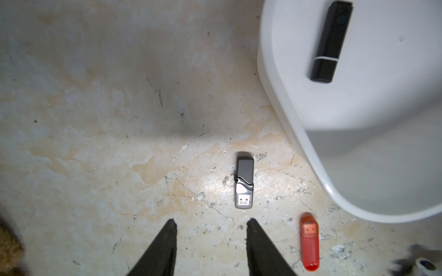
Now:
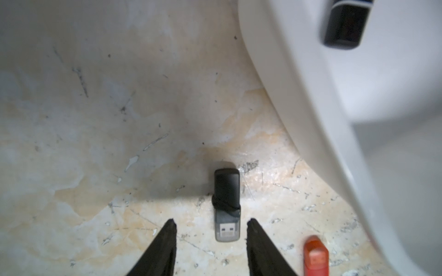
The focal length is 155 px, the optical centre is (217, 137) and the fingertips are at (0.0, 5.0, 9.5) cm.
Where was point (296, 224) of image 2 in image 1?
[294, 202]
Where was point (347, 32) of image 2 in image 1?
[323, 74]
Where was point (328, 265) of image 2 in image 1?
[319, 237]
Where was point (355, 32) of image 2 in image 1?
[329, 74]
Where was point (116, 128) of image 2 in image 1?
[176, 126]
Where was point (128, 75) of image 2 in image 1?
[187, 94]
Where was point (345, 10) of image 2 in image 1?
[322, 61]
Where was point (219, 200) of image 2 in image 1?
[238, 179]
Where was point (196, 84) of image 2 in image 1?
[228, 100]
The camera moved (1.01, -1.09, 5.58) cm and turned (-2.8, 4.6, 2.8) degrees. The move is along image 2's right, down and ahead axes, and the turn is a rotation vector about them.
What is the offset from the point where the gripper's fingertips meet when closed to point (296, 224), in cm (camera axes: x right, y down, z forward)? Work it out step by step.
In image 1: (294, 202)
Lens distortion: small
Without the rotation = (294, 202) rotated by (2.8, -4.6, -2.8) degrees = (281, 188)
Parallax in y = 188 - 224 = -36 px
Pixels from centre = 188 - 137 = 51 px
Depth = (focal length × move down - pixels from centre × move ahead) / parallax = (155 × (-1.09) - 51 × 5.58) / (-36) = (-168.95 - 284.58) / (-36) = -453.53 / (-36) = 12.6 cm
Right of the camera ≈ 6.5 cm
Down from the camera ≈ 6.6 cm
Offset = (right, down, depth) - fingertips = (6.5, 6.6, 12.6) - (0.0, 5.0, 9.5) = (6.5, 1.6, 3.1) cm
Would closing now pinch that exact spot? no
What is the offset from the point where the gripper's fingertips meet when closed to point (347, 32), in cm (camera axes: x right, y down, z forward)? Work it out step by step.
In image 1: (323, 74)
Lens distortion: small
Without the rotation = (323, 74) rotated by (2.8, -4.6, -2.8) degrees = (304, 64)
Parallax in x = 304 - 347 = -43 px
Pixels from centre = 304 - 217 = 87 px
Depth = (focal length × move right - pixels from centre × move ahead) / parallax = (155 × 1.01 - 87 × 5.58) / (-43) = (156.55 - 485.46) / (-43) = -328.91 / (-43) = 7.6 cm
Right of the camera ≈ 6.4 cm
Down from the camera ≈ -4.9 cm
Offset = (right, down, depth) - fingertips = (6.4, -4.9, 7.6) - (0.0, 5.0, 9.5) = (6.4, -9.9, -1.9) cm
Would closing now pinch that exact spot? no
